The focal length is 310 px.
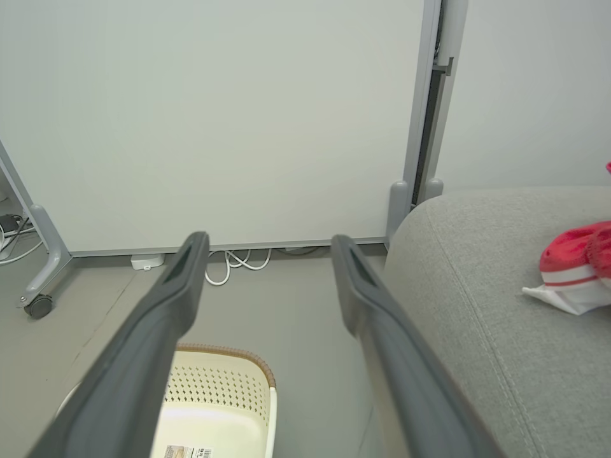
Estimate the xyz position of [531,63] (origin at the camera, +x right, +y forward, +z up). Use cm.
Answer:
(43.7, 62.5, 32.2)

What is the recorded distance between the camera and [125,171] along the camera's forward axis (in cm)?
72.1

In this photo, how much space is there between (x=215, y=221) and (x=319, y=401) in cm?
49.1

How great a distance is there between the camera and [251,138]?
2.271 feet

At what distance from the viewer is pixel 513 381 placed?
25.3 centimetres

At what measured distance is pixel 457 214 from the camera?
441 millimetres

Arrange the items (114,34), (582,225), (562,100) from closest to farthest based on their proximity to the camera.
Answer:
(582,225) → (114,34) → (562,100)

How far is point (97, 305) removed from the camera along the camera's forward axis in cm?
77.8

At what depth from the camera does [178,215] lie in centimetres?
79.6

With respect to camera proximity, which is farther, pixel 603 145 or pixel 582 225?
pixel 603 145

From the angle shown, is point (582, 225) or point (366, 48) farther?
point (366, 48)

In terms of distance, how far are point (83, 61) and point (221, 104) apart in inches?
11.64

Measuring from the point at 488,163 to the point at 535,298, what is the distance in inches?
21.36

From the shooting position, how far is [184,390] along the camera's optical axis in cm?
53.8

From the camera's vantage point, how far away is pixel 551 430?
0.716 ft

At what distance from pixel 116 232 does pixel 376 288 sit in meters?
0.92

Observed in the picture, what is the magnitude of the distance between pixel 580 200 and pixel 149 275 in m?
0.95

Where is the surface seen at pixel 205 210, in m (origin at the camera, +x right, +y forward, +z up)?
(-0.264, 0.790, 0.049)

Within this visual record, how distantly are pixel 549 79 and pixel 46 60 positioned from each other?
40.39 inches

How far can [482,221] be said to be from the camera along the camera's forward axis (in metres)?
0.41

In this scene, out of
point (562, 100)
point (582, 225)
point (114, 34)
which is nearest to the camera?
point (582, 225)

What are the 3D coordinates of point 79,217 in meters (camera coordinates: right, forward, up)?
(-0.625, 0.789, 0.032)
